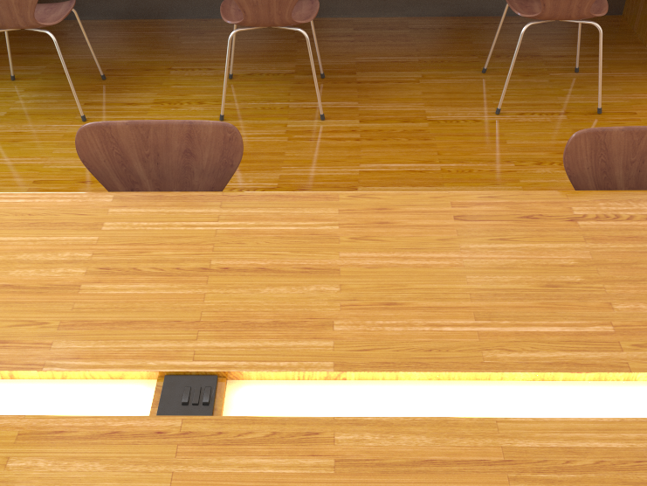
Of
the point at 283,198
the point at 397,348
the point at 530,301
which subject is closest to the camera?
the point at 397,348

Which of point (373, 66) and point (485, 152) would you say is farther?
point (373, 66)

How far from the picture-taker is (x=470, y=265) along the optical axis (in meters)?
1.51

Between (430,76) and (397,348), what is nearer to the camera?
(397,348)

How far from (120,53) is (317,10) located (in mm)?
1125

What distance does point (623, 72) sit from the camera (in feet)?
11.2

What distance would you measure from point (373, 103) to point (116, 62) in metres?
1.23

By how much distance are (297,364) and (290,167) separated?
1620mm

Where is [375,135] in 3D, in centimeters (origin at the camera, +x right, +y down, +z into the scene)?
(20, -42, 303)

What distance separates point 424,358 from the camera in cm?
133

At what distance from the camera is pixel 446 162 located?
2881mm

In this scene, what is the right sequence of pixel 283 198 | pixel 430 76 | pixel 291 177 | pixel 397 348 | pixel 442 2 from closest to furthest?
pixel 397 348
pixel 283 198
pixel 291 177
pixel 430 76
pixel 442 2

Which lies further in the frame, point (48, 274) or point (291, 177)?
point (291, 177)

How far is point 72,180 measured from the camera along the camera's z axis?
2805 mm

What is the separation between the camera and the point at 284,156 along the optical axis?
292 cm

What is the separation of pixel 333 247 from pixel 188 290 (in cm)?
30

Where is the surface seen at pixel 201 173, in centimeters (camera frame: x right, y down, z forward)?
(-29, -16, 183)

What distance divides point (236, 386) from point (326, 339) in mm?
178

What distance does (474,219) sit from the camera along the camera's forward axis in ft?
5.32

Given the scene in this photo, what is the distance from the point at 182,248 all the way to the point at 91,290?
198 millimetres

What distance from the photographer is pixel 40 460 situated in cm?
117

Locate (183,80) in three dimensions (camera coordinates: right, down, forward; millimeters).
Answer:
(-617, -715, 3394)

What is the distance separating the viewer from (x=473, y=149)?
9.68 feet
